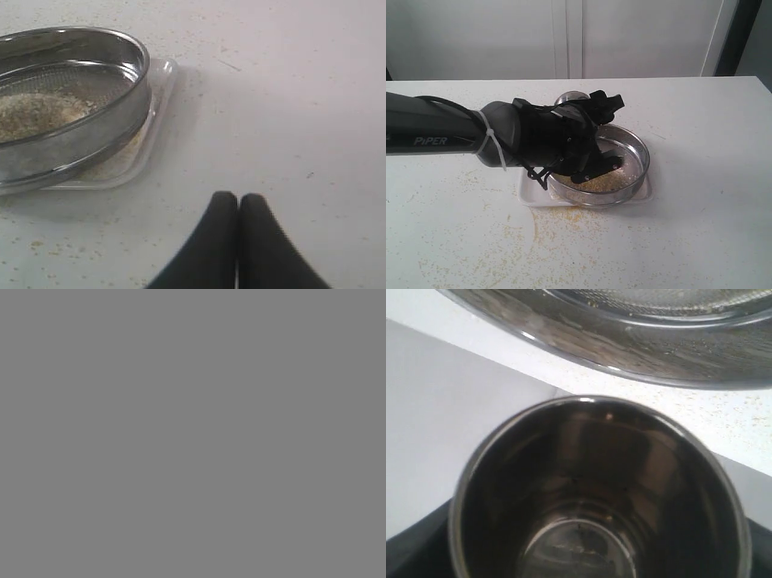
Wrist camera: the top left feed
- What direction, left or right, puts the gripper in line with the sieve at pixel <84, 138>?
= left
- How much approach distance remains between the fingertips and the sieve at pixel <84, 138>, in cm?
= 21.2
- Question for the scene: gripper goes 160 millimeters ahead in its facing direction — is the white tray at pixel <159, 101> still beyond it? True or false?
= true
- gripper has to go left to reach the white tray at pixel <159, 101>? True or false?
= true
